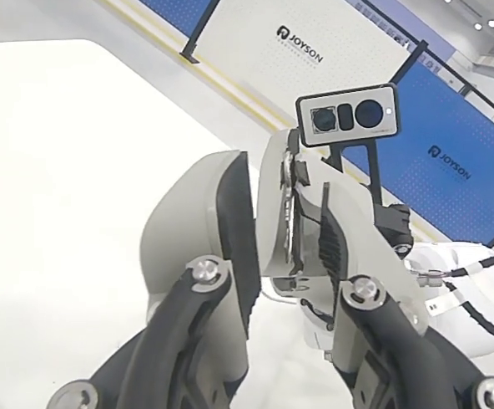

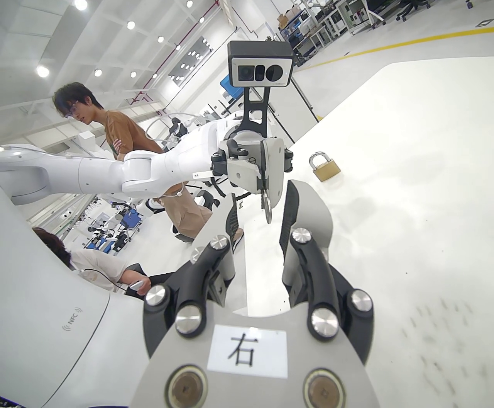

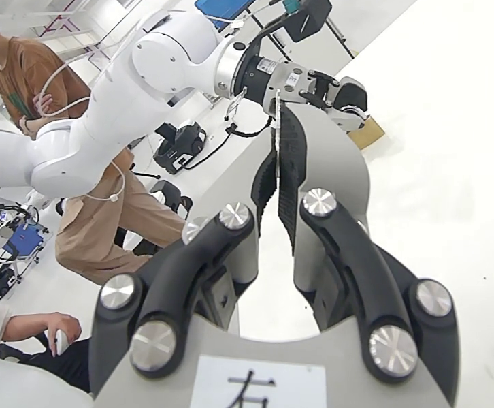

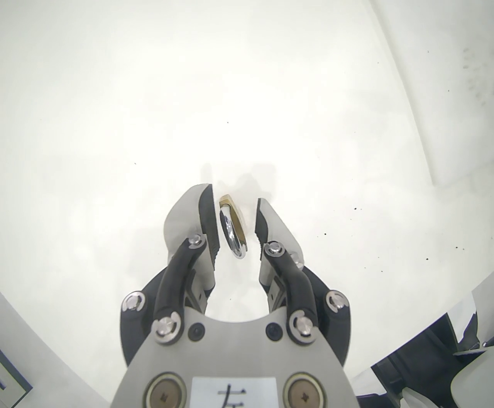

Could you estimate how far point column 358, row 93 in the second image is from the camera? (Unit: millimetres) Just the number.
525
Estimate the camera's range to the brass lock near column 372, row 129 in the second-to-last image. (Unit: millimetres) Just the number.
404
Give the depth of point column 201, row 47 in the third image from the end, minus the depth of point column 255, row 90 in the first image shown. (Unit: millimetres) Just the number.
2071
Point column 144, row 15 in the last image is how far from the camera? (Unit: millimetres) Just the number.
148
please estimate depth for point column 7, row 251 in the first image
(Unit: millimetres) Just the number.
314
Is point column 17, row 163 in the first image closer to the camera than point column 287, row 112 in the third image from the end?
yes
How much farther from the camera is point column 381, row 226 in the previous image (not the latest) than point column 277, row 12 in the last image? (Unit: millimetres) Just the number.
181
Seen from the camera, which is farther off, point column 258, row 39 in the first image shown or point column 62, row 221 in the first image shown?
point column 258, row 39 in the first image shown
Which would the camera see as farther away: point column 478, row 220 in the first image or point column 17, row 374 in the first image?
point column 478, row 220 in the first image
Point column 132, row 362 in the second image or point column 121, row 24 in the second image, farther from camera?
point column 121, row 24 in the second image
